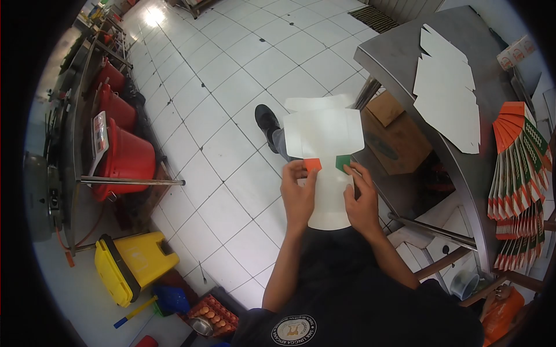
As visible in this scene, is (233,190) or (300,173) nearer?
(300,173)

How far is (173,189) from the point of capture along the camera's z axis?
3.540 feet

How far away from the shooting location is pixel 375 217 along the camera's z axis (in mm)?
326

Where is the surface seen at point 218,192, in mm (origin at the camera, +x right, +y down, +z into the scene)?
(-511, 129, 1059)

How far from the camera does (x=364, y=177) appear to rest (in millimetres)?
356

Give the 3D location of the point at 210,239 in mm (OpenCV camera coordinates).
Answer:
(-596, 461, 1053)

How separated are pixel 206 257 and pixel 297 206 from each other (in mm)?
1104

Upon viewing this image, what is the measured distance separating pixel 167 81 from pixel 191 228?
1.346 meters

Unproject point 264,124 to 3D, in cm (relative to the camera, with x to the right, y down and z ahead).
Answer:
(-16.9, -24.1, 85.8)

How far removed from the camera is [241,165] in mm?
1051

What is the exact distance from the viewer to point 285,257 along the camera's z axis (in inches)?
13.45

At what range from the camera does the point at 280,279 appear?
337 millimetres

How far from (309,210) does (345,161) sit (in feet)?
0.442

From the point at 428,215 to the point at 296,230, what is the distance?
83.1 cm

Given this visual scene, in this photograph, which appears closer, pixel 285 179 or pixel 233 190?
pixel 285 179

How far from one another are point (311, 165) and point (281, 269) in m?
0.238

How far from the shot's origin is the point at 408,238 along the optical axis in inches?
29.38

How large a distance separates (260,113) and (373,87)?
63.1cm

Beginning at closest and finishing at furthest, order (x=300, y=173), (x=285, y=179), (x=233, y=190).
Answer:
(x=285, y=179)
(x=300, y=173)
(x=233, y=190)

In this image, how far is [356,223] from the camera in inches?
12.94

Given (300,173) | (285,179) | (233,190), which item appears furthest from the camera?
(233,190)

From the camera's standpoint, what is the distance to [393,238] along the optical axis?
86.2cm
